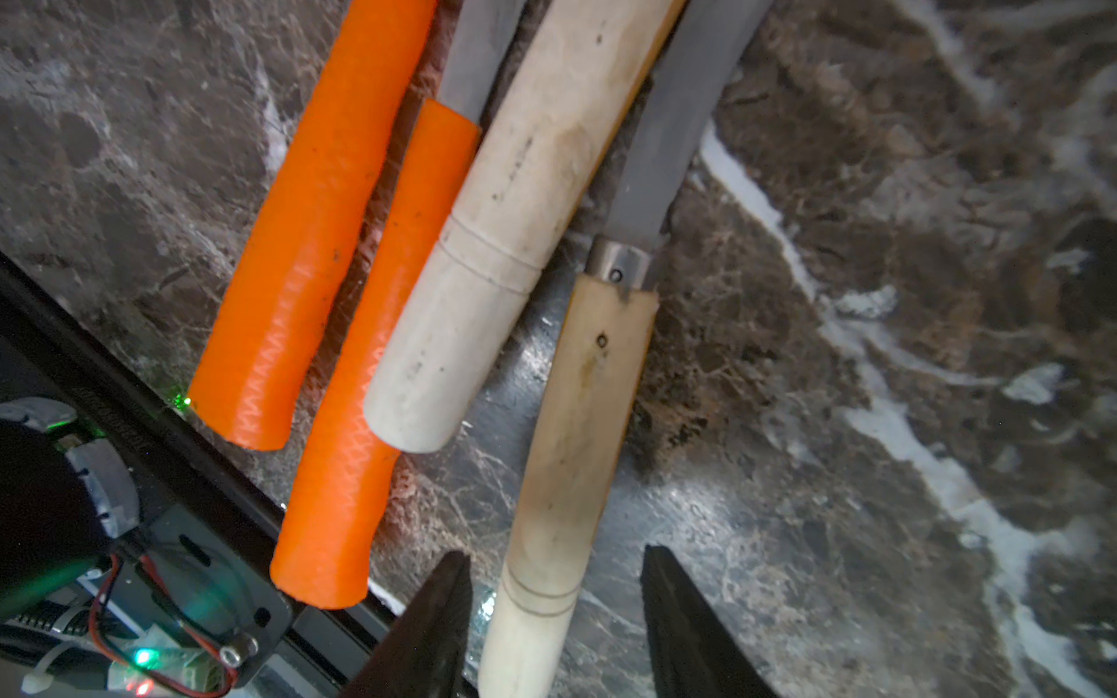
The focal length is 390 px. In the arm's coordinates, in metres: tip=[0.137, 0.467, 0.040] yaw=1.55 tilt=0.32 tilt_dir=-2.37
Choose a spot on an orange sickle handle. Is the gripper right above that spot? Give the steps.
Orange sickle handle: pixel (339, 498)
Going straight down, the gripper lands at: (564, 554)
Error right in the picture ≈ -0.068 m
Error up in the picture ≈ 0.003 m
Picture right, in the arm's axes = (cos(yaw), sin(yaw)) = (cos(1.55), sin(1.55)) = (0.021, 1.000)
Picture up, in the arm's axes = (-sin(yaw), cos(yaw)) = (-1.000, 0.021)
Move = error right × picture right + error up × picture up = -0.068 × (0.021, 1.000) + 0.003 × (-1.000, 0.021) = (-0.004, -0.068) m
New position = tip + move = (0.137, 0.467) + (-0.004, -0.068) = (0.133, 0.399) m
Distance to move = √((-0.004)² + (-0.068)²) = 0.068 m
Lined up (within 0.02 m)? 0.068 ≥ 0.02, so no
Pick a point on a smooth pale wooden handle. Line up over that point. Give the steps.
Smooth pale wooden handle: pixel (611, 316)
Going straight down, the gripper lands at: (564, 554)
Error right in the picture ≈ 0.010 m
Error up in the picture ≈ 0.057 m
Picture right, in the arm's axes = (cos(yaw), sin(yaw)) = (cos(1.55), sin(1.55)) = (0.021, 1.000)
Picture up, in the arm's axes = (-sin(yaw), cos(yaw)) = (-1.000, 0.021)
Move = error right × picture right + error up × picture up = 0.010 × (0.021, 1.000) + 0.057 × (-1.000, 0.021) = (-0.057, 0.011) m
New position = tip + move = (0.137, 0.467) + (-0.057, 0.011) = (0.080, 0.478) m
Distance to move = √((-0.057)² + 0.011²) = 0.058 m
Lined up to begin with (within 0.02 m)? 0.058 ≥ 0.02, so no
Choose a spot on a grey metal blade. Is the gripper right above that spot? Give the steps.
Grey metal blade: pixel (715, 30)
Going straight down, the gripper lands at: (564, 554)
Error right in the picture ≈ 0.029 m
Error up in the picture ≈ 0.114 m
Picture right, in the arm's axes = (cos(yaw), sin(yaw)) = (cos(1.55), sin(1.55)) = (0.021, 1.000)
Picture up, in the arm's axes = (-sin(yaw), cos(yaw)) = (-1.000, 0.021)
Move = error right × picture right + error up × picture up = 0.029 × (0.021, 1.000) + 0.114 × (-1.000, 0.021) = (-0.113, 0.031) m
New position = tip + move = (0.137, 0.467) + (-0.113, 0.031) = (0.024, 0.498) m
Distance to move = √((-0.113)² + 0.031²) = 0.117 m
Lined up (within 0.02 m)? 0.117 ≥ 0.02, so no
